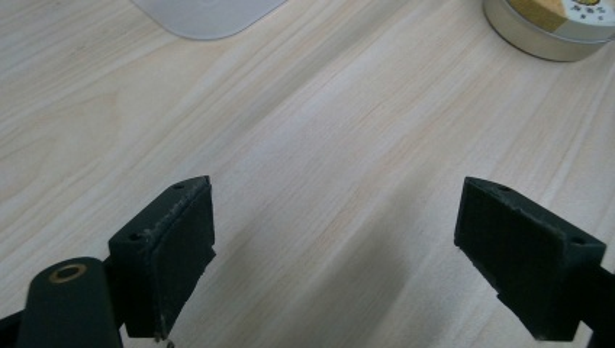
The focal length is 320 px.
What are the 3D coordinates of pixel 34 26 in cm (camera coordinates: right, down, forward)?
(-13.2, -7.1, 15.2)

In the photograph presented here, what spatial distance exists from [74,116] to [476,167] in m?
0.18

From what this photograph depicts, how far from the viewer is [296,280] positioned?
4.55 inches

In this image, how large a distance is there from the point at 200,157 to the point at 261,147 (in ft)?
0.08

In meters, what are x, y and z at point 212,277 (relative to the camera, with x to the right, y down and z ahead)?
(-0.034, 0.038, 0.114)

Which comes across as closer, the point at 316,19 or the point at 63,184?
the point at 63,184

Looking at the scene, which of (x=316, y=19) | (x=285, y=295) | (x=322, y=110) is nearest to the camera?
(x=285, y=295)

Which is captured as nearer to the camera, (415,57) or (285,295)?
(285,295)

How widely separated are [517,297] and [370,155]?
77 mm

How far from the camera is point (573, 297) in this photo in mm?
64

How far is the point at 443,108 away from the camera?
0.490ft

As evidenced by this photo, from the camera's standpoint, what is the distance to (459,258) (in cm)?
12.2

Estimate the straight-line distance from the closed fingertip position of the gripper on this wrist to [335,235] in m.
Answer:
0.02

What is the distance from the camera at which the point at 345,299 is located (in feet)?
0.38

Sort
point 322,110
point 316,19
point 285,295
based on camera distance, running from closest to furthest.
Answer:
point 285,295, point 322,110, point 316,19

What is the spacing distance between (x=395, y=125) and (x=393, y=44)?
4.9 centimetres

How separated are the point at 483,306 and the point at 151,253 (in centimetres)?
11.6

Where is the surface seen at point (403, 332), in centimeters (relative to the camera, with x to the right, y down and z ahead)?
(3.5, 5.7, 11.1)

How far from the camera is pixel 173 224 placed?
2.76 inches

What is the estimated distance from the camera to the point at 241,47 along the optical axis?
155 millimetres

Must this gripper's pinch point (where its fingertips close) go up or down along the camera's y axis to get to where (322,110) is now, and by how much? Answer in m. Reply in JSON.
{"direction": "up", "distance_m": 0.035}

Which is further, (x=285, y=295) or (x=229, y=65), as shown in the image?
(x=229, y=65)

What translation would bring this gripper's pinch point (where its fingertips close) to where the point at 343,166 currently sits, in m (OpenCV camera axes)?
(0.005, -0.010, 0.022)

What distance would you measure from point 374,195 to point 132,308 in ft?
0.31

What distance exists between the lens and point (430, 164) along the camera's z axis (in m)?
0.14

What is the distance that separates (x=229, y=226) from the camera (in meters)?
0.12

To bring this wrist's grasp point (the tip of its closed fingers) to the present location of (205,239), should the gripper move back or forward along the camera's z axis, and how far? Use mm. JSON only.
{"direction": "back", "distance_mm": 27}
